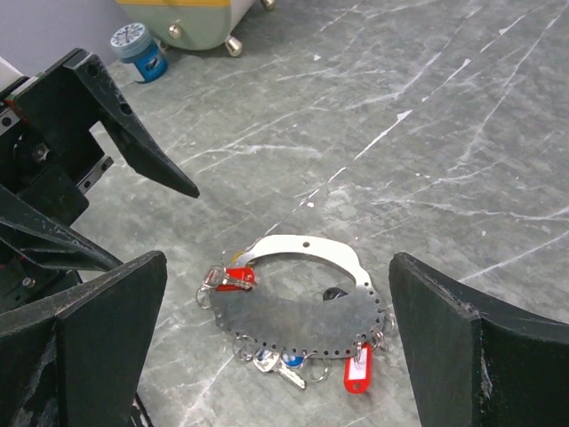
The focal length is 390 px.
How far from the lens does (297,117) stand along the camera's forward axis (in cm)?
51.2

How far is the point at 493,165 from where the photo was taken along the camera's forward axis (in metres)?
0.402

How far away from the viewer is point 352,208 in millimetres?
418

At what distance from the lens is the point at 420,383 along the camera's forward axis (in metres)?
0.114

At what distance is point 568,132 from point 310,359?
359 mm

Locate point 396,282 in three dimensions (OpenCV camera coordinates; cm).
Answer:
(4.0, 2.5, 13.7)

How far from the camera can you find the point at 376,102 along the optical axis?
49.1 centimetres

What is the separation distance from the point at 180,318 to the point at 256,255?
101mm

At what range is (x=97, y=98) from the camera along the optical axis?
263 mm

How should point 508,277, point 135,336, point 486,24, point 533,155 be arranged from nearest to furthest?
point 135,336 < point 508,277 < point 533,155 < point 486,24

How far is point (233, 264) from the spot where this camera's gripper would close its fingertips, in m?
0.273

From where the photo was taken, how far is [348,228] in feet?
1.334

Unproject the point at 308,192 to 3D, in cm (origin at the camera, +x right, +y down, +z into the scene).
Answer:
(2.8, -2.4, 44.3)

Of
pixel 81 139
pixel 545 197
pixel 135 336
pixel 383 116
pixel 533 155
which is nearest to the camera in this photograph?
pixel 135 336

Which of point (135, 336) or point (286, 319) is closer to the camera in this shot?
point (135, 336)

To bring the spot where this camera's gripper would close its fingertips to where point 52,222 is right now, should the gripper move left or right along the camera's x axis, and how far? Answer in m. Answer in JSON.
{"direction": "left", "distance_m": 0.142}

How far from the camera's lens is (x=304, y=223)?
42.3 cm

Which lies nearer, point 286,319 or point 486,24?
point 286,319

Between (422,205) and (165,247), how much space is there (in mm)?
291

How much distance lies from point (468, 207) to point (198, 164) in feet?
1.083

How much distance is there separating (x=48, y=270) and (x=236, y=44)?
41.5 centimetres

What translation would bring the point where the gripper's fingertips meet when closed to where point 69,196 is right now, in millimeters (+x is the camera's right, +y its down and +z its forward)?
(-159, -31, 142)

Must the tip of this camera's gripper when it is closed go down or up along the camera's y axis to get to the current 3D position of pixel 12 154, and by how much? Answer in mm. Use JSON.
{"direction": "up", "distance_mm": 56}

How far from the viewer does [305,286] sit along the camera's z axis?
0.384 meters

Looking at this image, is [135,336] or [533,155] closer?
[135,336]

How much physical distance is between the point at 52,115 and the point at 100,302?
0.685 ft

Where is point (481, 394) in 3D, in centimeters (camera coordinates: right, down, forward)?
(4.0, 3.7, 7.7)
